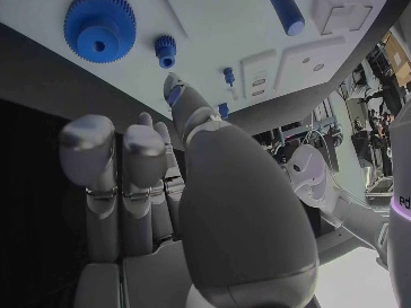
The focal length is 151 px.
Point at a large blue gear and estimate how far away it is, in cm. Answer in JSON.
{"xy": [100, 25], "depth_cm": 7.9}
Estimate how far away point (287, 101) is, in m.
0.386
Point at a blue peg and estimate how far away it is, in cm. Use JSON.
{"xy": [284, 5], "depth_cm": 7.7}
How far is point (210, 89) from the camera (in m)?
0.247
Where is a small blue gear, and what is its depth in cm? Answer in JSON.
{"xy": [165, 49], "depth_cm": 12.6}
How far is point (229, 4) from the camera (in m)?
0.099
